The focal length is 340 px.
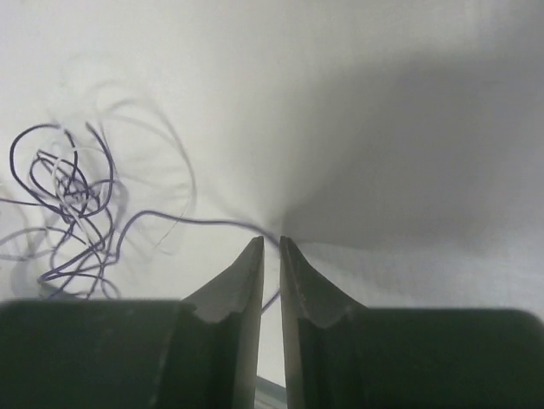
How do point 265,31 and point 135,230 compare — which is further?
point 135,230

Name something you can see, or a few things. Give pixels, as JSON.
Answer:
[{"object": "purple strand", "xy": [186, 219]}]

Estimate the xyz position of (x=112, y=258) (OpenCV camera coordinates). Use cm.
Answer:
(-14.2, 4.8, 29.8)

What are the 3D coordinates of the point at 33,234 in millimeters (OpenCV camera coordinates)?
(-298, 37, 417)

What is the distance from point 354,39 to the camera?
99 mm

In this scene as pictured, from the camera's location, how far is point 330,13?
0.099m

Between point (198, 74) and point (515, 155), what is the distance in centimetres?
11.5

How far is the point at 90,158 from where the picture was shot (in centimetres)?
22.9

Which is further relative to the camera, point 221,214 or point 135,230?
point 135,230

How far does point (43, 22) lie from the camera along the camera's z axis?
0.183 meters

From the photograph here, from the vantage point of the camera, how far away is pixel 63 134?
0.772ft

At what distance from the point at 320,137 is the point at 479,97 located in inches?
1.96

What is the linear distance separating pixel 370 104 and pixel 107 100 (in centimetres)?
14.8

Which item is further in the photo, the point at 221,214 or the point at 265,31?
the point at 221,214

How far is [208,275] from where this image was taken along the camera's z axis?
216 millimetres

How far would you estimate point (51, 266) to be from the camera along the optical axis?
1.439 ft

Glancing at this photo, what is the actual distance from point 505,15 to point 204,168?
0.127 m

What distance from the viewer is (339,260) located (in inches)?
5.71
